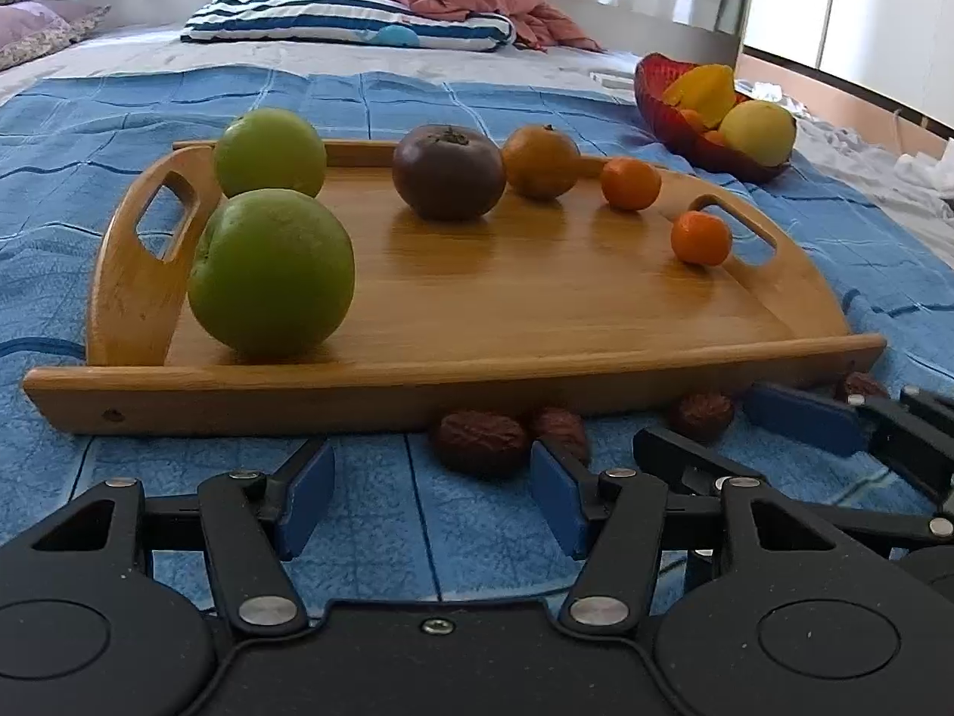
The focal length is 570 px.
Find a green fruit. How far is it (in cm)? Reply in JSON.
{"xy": [273, 272], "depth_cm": 17.5}
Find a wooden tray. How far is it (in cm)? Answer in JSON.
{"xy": [572, 303], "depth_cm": 26.0}
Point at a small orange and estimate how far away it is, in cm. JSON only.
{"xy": [702, 238], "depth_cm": 29.3}
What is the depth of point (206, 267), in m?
0.174
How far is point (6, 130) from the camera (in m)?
0.408
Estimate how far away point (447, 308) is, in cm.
24.3
